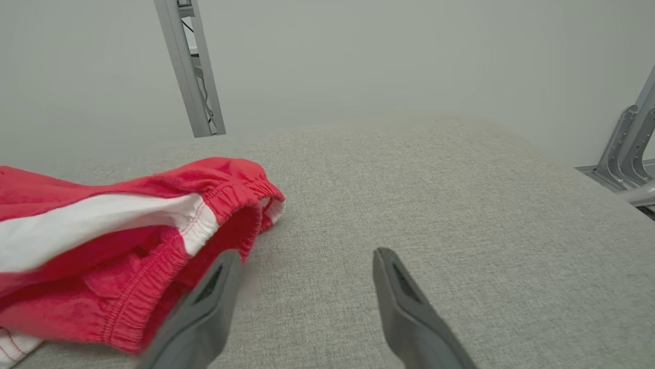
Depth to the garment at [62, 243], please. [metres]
Approximately 0.134m.
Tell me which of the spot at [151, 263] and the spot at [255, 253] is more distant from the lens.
The spot at [255, 253] is the more distant one.
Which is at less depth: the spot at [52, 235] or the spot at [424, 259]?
The spot at [52, 235].
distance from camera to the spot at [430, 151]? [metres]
0.349m, roughly.
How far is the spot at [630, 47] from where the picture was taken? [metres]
Its depth is about 0.769m.
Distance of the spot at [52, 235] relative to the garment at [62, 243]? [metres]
It's about 0.006m.
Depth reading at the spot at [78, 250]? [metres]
Looks like 0.142m.
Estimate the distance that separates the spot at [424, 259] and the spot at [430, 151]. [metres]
Just about 0.164m.
